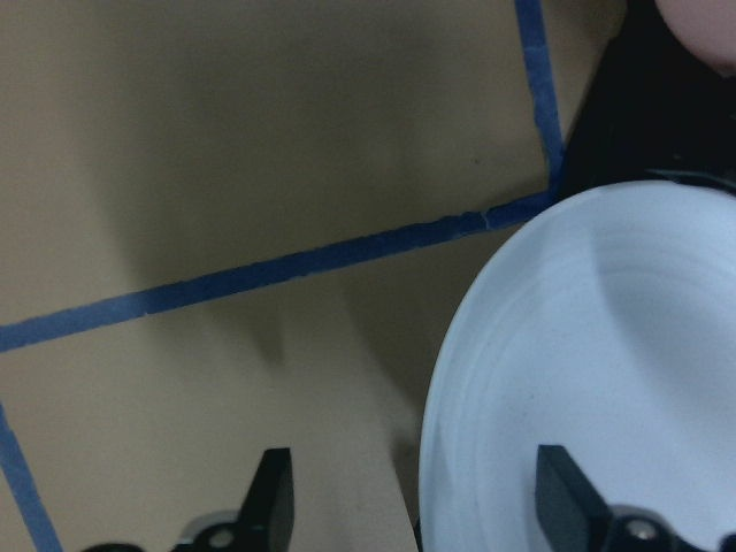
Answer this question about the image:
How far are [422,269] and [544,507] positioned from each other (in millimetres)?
96

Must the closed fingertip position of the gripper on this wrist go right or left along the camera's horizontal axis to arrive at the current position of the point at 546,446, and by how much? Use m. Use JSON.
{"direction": "right", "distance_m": 0.036}

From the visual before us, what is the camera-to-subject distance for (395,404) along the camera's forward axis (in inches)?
8.53

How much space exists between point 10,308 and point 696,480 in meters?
0.264

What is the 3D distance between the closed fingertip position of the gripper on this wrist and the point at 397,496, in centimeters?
7.2

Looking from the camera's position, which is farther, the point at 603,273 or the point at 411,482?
the point at 411,482

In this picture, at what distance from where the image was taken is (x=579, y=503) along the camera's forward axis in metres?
0.119

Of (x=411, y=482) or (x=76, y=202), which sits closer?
(x=76, y=202)

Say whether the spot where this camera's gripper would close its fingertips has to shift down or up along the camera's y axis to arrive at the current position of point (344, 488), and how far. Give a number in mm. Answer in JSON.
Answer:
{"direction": "down", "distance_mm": 29}

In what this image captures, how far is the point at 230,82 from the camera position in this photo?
0.189 m

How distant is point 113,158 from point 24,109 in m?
0.032

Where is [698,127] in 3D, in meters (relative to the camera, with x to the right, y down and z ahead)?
(0.121, -0.056, 0.196)

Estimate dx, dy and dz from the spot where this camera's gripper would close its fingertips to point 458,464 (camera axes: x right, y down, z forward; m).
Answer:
(0.017, 0.006, 0.022)

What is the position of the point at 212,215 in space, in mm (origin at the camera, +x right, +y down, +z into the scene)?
(-58, -23, 196)

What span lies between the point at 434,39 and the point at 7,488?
23.4cm

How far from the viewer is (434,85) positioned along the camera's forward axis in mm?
196

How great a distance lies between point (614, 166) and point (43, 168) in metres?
0.208

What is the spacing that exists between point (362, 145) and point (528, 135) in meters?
0.064

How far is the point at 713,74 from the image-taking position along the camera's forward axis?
0.194 metres

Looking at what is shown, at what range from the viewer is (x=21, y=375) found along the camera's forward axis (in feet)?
0.649

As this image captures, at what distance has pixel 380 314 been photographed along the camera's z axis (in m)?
0.209

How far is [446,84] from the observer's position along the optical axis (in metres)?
0.197

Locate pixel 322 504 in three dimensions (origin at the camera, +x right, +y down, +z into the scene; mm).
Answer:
(-20, 93, 220)

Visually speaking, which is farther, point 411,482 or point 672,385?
point 411,482

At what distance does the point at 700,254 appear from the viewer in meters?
0.185
